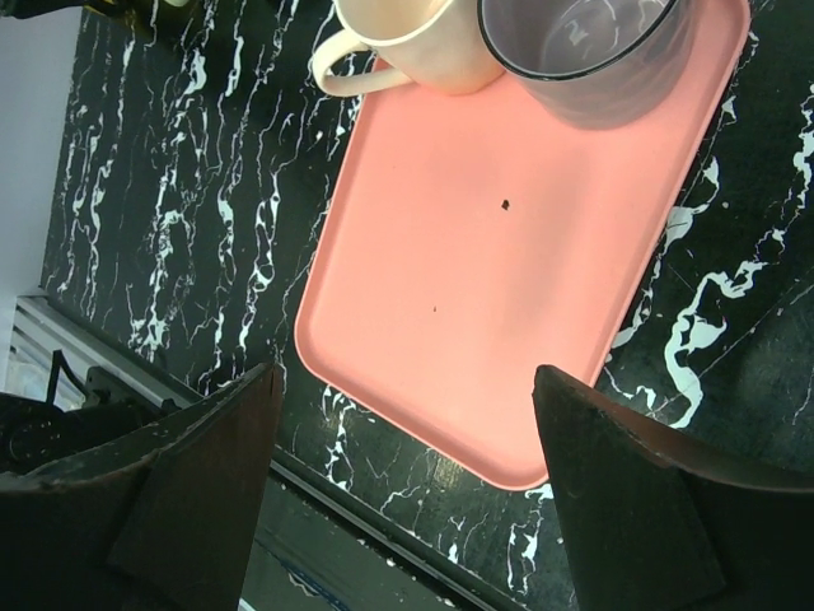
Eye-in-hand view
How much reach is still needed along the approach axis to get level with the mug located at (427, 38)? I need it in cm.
18.4 cm
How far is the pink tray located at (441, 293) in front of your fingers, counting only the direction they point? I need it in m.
0.146 m
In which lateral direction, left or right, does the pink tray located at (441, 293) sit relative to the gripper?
right
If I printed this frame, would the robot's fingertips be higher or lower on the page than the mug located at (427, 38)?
lower
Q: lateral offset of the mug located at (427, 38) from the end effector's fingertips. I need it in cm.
1.0 cm to the right
